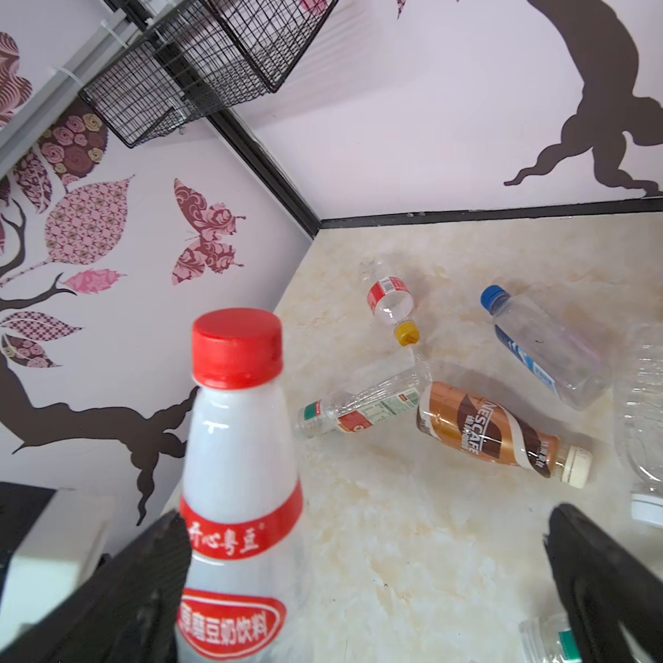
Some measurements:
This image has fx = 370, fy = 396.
### If grasping right here misses the frosted red-capped bottle at pixel (244, 606), should the retry be further to the right or left in the camera view?
1) left
2) right
1)

### If the arm reached for the image centre instead of the blue-capped bottle at pixel (561, 357), which way would it be off from the blue-capped bottle at pixel (561, 357), left or right?
1) right
2) left
2)

### Scanning the photo from the right edge inward, does the blue-capped bottle at pixel (561, 357) show up later than the frosted red-capped bottle at pixel (244, 606)?
1) no
2) yes
1)

### Which statement about distance from the camera is true: the frosted red-capped bottle at pixel (244, 606) is nearer or the blue-capped bottle at pixel (561, 357) is nearer?
1) the blue-capped bottle is nearer
2) the frosted red-capped bottle is nearer
2)

